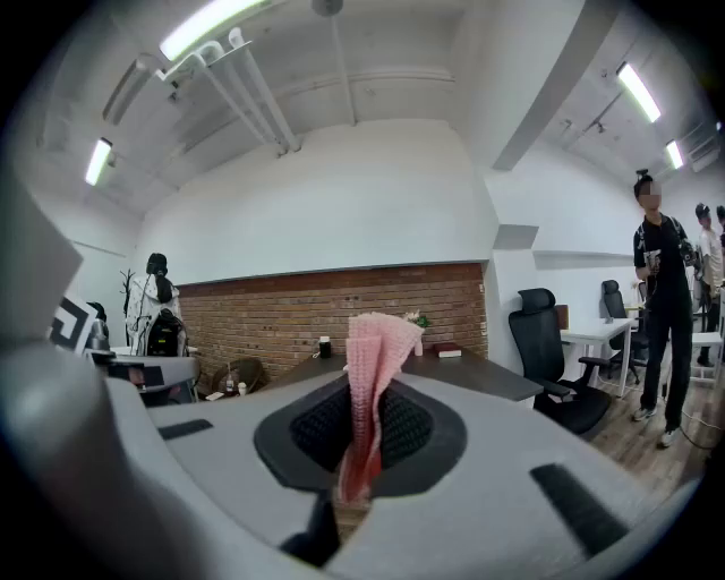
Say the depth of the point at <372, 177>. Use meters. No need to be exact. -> Somewhere near 1.33 meters.
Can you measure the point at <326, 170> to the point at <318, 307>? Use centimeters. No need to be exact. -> The distance is about 125 centimeters.
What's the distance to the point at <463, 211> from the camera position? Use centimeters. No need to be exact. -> Roughly 122 centimeters from the viewpoint.
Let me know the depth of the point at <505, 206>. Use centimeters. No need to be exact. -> Estimated at 97 centimeters.
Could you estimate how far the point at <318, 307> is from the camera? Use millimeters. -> About 1381 millimeters from the camera.
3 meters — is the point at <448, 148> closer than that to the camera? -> Yes.
